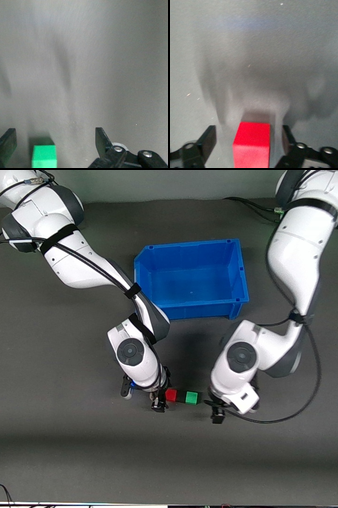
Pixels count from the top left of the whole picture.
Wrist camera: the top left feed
<question>Please report the distance between the fingertips and the green cube at (44, 156). Give it in centimeters. Number only.</question>
<answer>6.5</answer>
